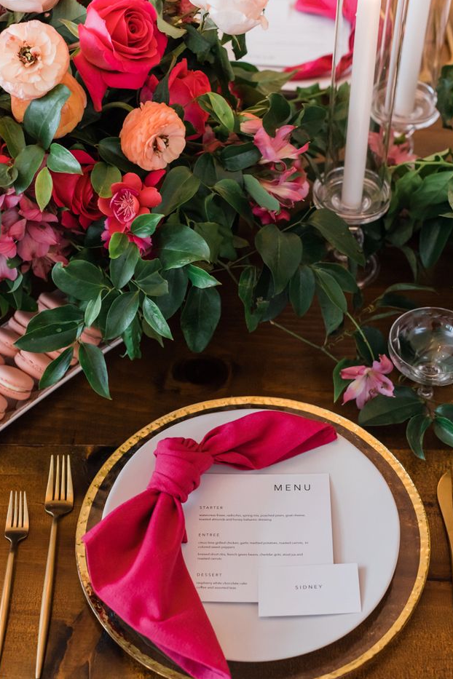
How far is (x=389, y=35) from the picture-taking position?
2.55 ft

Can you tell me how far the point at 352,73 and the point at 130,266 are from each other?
0.30m

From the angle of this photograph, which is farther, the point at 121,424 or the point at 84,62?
the point at 121,424

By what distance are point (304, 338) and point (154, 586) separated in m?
0.34

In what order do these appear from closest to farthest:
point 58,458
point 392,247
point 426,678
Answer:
1. point 426,678
2. point 58,458
3. point 392,247

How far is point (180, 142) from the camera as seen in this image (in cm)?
66

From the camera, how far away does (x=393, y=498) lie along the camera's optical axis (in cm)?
68

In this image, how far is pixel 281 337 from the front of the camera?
85cm

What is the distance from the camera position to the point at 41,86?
61 centimetres

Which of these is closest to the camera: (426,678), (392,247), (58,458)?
(426,678)

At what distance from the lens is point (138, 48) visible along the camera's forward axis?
643 mm

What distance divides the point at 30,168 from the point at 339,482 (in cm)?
37

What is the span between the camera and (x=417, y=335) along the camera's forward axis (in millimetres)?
808

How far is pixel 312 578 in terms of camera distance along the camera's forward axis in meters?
0.63

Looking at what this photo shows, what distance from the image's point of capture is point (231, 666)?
58 cm

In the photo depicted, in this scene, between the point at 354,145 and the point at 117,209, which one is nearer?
the point at 117,209

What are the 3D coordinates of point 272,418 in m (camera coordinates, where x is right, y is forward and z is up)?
(0.04, 0.71, -0.07)

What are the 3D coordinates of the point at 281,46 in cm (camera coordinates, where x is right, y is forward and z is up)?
(8, 116, 43)

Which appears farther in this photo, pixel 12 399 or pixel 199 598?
pixel 12 399

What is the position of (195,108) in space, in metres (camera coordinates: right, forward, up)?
(-0.03, 0.73, 0.21)

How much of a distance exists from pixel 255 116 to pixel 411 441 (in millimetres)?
338

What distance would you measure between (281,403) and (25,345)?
0.25 meters

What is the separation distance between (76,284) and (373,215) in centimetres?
33
